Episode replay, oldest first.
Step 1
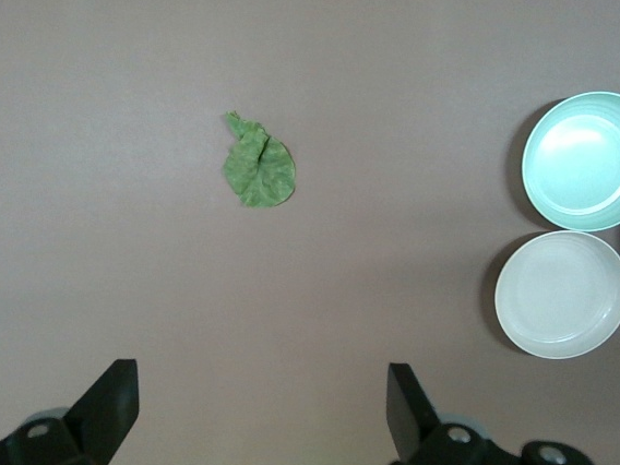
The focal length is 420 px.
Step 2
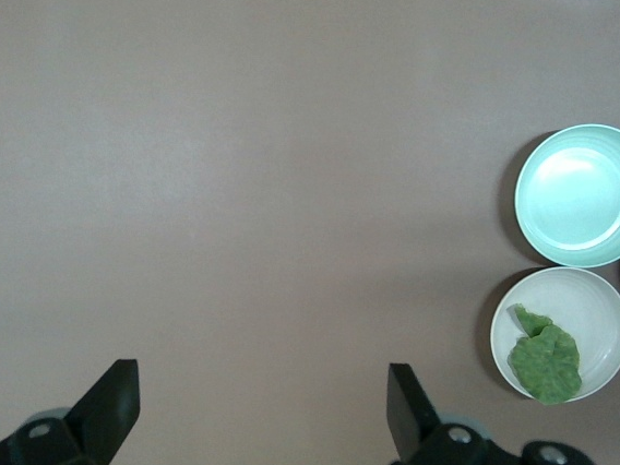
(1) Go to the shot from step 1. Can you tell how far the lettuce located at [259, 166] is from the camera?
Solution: 63.1 cm
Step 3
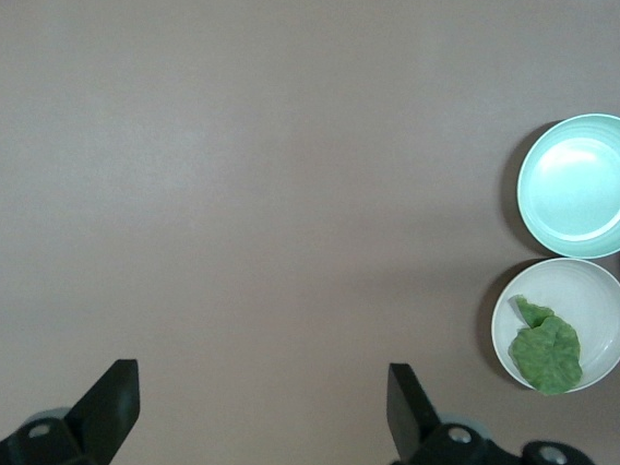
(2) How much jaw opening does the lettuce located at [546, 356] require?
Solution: 9.8 cm
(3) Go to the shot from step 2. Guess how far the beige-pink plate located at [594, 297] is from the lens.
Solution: 60.1 cm
